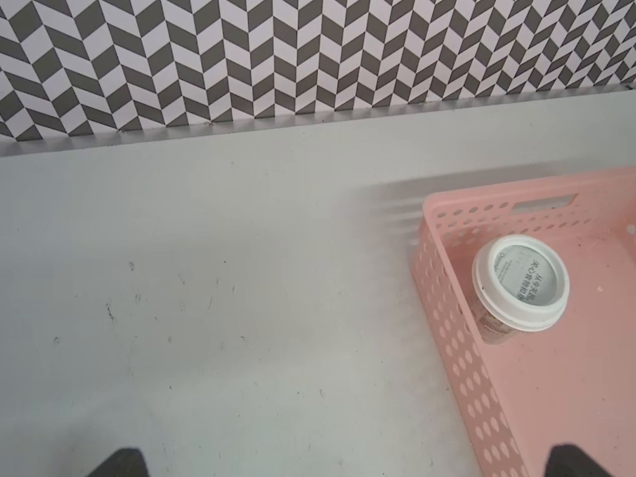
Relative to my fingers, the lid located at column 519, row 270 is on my right.
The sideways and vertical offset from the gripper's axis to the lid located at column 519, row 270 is 0.15 metres to the right and 0.09 metres down.
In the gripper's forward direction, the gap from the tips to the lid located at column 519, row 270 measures 0.21 metres.
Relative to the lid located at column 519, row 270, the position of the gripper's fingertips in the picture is lower.
